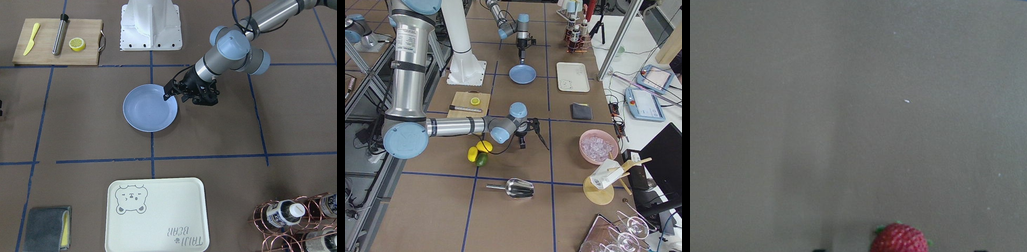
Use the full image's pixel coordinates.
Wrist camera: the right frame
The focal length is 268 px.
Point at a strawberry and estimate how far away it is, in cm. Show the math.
Position in the image: (900, 239)
Edge pixels: (873, 237), (924, 237)
Apparent size = 924 - 873 = 51 px
Physical size ≈ 2.7 cm
Distance from the camera = focal length · physical size / apparent size = 268 · 2.7 / 51 = 14.2 cm
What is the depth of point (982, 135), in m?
0.157
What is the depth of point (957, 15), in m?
0.164
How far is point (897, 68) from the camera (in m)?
0.163
